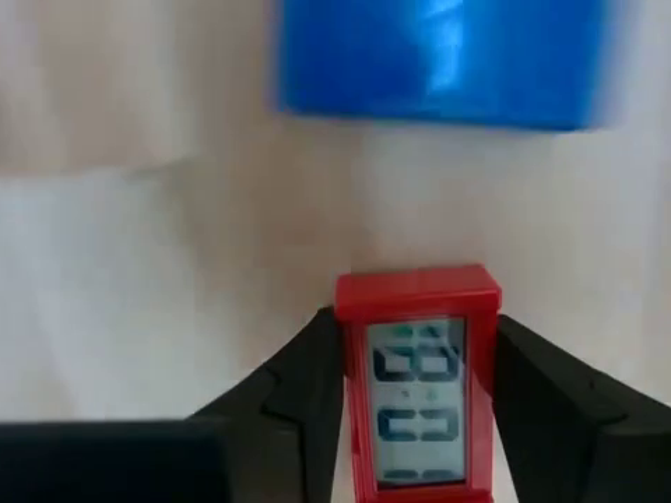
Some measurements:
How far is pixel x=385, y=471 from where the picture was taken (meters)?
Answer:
0.103
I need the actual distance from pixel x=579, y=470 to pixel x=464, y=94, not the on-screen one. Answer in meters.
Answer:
0.066
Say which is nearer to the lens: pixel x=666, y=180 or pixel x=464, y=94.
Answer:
pixel x=464, y=94
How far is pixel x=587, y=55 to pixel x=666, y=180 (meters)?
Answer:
0.047
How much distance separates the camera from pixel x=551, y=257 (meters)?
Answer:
0.112
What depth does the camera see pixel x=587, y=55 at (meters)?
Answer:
0.081
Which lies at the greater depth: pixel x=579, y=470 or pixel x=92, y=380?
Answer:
pixel x=92, y=380
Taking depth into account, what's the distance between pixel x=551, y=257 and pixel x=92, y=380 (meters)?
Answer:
0.124
